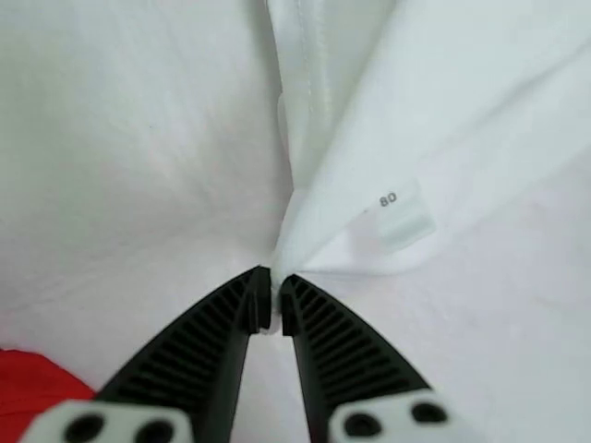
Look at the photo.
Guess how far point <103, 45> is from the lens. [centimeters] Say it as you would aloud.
Eighteen centimetres
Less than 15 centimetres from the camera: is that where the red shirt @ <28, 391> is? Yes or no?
No
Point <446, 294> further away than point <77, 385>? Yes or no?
No
